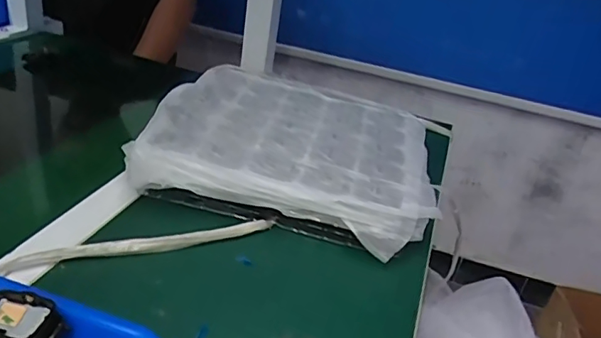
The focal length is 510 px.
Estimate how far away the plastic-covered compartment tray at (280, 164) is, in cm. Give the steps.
Endpoints: (143, 128), (440, 212)
True span ≈ 34.7 cm
Span in pixels = √((440 - 143)² + (212 - 128)²) = 309 px
Depth = focal length × true span / span in pixels = 510 × 34.7 / 309 = 57.3 cm
